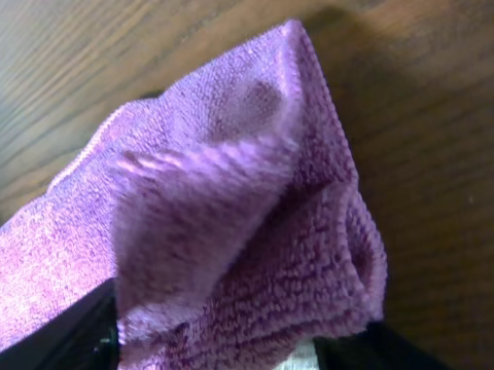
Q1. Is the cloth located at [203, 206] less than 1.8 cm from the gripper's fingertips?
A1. no

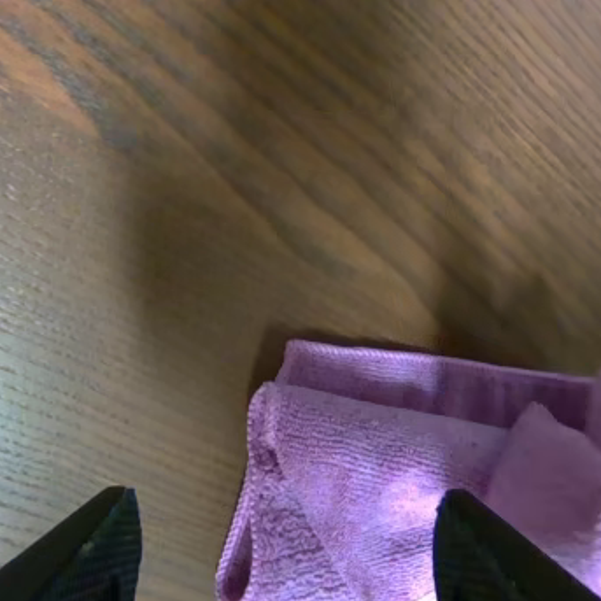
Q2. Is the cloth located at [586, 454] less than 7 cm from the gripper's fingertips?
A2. no

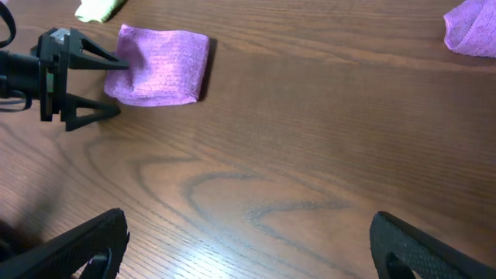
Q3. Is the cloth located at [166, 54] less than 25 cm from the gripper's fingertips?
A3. no

